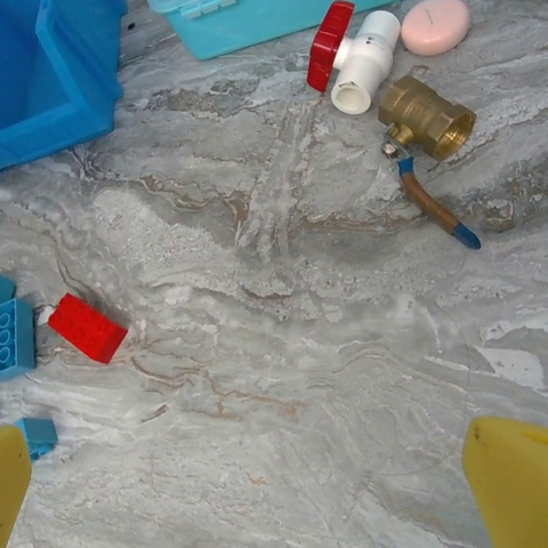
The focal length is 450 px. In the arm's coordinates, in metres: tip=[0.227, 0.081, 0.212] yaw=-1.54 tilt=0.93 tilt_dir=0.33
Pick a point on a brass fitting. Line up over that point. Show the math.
Brass fitting: at (418, 117)
Where the gripper would land: (374, 464)
Error right in the picture ≈ 0.064 m
Error up in the picture ≈ 0.213 m
Picture right, in the arm's axes = (cos(yaw), sin(yaw)) = (cos(-1.54), sin(-1.54)) = (0.031, -1.000)
Picture up, in the arm's axes = (-sin(yaw), cos(yaw)) = (1.000, 0.031)
Move = error right × picture right + error up × picture up = 0.064 × (0.031, -1.000) + 0.213 × (1.000, 0.031) = (0.215, -0.057) m
Target = tip + move = (0.227, 0.081) + (0.215, -0.057) = (0.442, 0.024) m
Length of the move = √(0.215² + (-0.057)²) = 0.222 m
Lined up to begin with (within 0.02 m)? 0.222 ≥ 0.02, so no
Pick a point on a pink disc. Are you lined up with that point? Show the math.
Pink disc: at (436, 25)
Where the gripper would land: (374, 464)
Error right in the picture ≈ 0.092 m
Error up in the picture ≈ 0.303 m
Picture right, in the arm's axes = (cos(yaw), sin(yaw)) = (cos(-1.54), sin(-1.54)) = (0.031, -1.000)
Picture up, in the arm's axes = (-sin(yaw), cos(yaw)) = (1.000, 0.031)
Move = error right × picture right + error up × picture up = 0.092 × (0.031, -1.000) + 0.303 × (1.000, 0.031) = (0.306, -0.083) m
Target = tip + move = (0.227, 0.081) + (0.306, -0.083) = (0.533, -0.002) m
Length of the move = √(0.306² + (-0.083)²) = 0.317 m
Lined up (within 0.02 m)? 0.317 ≥ 0.02, so no
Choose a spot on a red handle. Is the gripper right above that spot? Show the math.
Red handle: at (335, 25)
Where the gripper would land: (374, 464)
Error right in the picture ≈ 0.021 m (measured parallel to the ground, though from here the point appears left of the landing spot)
Error up in the picture ≈ 0.301 m
Picture right, in the arm's axes = (cos(yaw), sin(yaw)) = (cos(-1.54), sin(-1.54)) = (0.031, -1.000)
Picture up, in the arm's axes = (-sin(yaw), cos(yaw)) = (1.000, 0.031)
Move = error right × picture right + error up × picture up = 0.021 × (0.031, -1.000) + 0.301 × (1.000, 0.031) = (0.302, -0.012) m
Target = tip + move = (0.227, 0.081) + (0.302, -0.012) = (0.529, 0.069) m
Length of the move = √(0.302² + (-0.012)²) = 0.302 m
Lined up (within 0.02 m)? 0.302 ≥ 0.02, so no
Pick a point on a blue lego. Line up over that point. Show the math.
Blue lego: at (9, 319)
Where the gripper would land: (374, 464)
Error right in the picture ≈ -0.288 m
Error up in the picture ≈ 0.124 m
Picture right, in the arm's axes = (cos(yaw), sin(yaw)) = (cos(-1.54), sin(-1.54)) = (0.031, -1.000)
Picture up, in the arm's axes = (-sin(yaw), cos(yaw)) = (1.000, 0.031)
Move = error right × picture right + error up × picture up = -0.288 × (0.031, -1.000) + 0.124 × (1.000, 0.031) = (0.115, 0.292) m
Target = tip + move = (0.227, 0.081) + (0.115, 0.292) = (0.342, 0.373) m
Length of the move = √(0.115² + 0.292²) = 0.314 m
Lined up to begin with (within 0.02 m)? 0.314 ≥ 0.02, so no
